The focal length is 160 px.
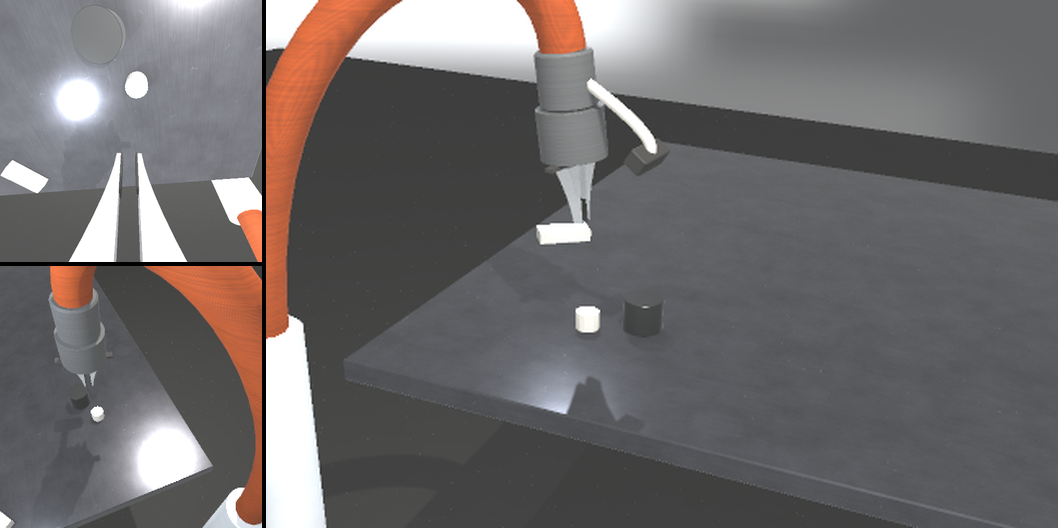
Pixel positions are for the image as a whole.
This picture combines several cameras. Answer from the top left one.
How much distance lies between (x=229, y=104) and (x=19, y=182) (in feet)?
1.435

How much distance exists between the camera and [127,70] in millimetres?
234

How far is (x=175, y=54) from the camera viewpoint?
22.0cm

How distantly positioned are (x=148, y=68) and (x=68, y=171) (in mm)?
270

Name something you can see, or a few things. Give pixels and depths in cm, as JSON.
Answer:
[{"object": "block", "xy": [24, 177], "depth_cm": 34.2}, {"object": "cap", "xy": [136, 84], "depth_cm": 22.0}, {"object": "cylinder", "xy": [97, 34], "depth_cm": 17.1}]

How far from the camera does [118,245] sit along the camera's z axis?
2.230 m

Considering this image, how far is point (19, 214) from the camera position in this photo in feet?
6.301

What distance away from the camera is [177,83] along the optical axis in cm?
24.0

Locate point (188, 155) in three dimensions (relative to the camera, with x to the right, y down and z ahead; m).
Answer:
(0.112, 0.048, 0.315)

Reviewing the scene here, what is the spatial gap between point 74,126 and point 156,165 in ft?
0.578

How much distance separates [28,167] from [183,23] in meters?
0.388

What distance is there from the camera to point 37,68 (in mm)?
238

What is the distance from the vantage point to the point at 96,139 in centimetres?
30.5

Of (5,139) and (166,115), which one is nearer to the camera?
(166,115)

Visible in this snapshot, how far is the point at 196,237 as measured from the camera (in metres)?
2.000

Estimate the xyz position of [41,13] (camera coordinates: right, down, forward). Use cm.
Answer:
(-11.0, -14.6, 20.1)
